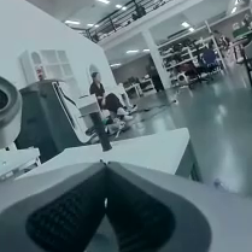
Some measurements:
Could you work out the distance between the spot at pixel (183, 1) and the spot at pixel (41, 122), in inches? around 223.6 inches
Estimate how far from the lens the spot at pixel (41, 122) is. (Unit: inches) around 65.5 inches
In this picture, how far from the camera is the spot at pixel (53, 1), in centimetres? around 654.6 centimetres
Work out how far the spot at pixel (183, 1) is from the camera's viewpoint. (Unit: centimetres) around 480.6 centimetres
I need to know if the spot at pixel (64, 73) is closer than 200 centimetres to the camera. no
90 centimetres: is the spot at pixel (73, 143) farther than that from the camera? yes
